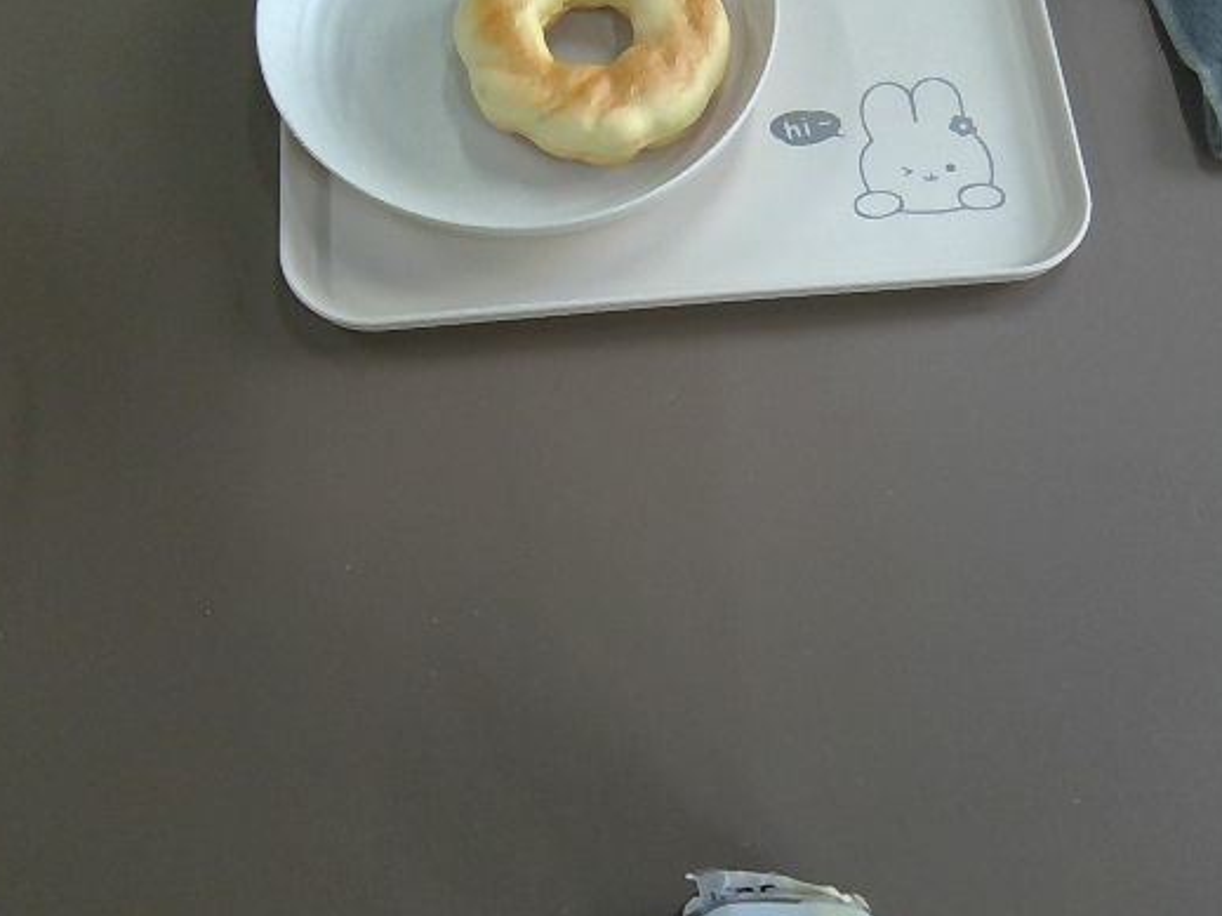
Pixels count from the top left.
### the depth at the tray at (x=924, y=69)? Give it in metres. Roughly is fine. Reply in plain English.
The distance from the camera to the tray at (x=924, y=69) is 0.45 m.

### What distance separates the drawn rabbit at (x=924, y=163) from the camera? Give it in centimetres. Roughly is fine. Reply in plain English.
The drawn rabbit at (x=924, y=163) has a depth from the camera of 44 cm.

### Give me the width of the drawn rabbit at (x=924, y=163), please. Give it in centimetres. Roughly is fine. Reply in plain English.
To fit around the drawn rabbit at (x=924, y=163), the fingers should spread 5 cm.

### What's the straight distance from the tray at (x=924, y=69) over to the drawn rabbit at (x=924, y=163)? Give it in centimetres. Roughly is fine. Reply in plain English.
Going straight from the tray at (x=924, y=69) to the drawn rabbit at (x=924, y=163) covers 5 cm.

